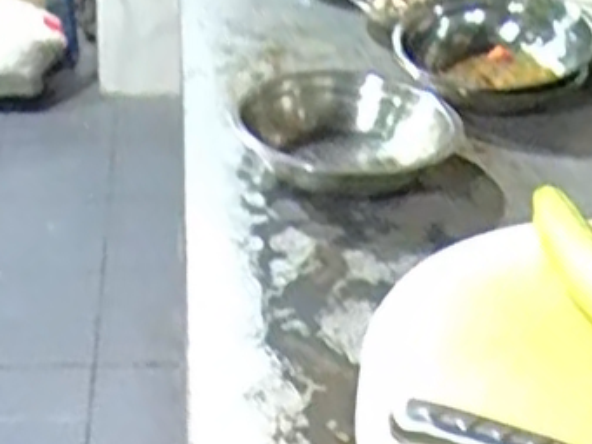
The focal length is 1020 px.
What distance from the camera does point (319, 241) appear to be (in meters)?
0.83

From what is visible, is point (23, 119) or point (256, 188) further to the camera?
point (23, 119)

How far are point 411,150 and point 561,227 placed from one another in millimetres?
219

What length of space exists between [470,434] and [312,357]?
17.8cm

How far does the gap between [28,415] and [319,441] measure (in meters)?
1.22

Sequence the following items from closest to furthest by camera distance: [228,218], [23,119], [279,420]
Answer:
1. [279,420]
2. [228,218]
3. [23,119]

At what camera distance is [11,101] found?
7.767 ft

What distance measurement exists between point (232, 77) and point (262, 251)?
0.31 m

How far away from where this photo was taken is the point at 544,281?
710 millimetres

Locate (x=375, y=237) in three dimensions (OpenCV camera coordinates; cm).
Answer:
(6.5, 1.3, 84.7)

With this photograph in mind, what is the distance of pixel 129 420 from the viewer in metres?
1.73

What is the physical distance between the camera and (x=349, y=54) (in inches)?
46.66

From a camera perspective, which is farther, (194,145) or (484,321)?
(194,145)

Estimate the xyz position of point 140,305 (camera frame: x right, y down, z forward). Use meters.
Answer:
(-0.328, 0.176, 2.134)

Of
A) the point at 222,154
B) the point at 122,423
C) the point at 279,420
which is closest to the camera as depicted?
the point at 279,420

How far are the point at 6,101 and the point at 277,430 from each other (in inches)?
74.01

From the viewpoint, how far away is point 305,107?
36.79 inches

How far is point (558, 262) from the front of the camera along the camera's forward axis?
70.4 centimetres

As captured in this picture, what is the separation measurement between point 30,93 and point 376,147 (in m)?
1.61

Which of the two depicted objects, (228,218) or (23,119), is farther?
(23,119)

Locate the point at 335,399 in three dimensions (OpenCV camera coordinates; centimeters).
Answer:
(2.6, 11.8, 68.0)

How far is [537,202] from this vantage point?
2.526ft

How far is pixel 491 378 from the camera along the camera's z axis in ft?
2.13
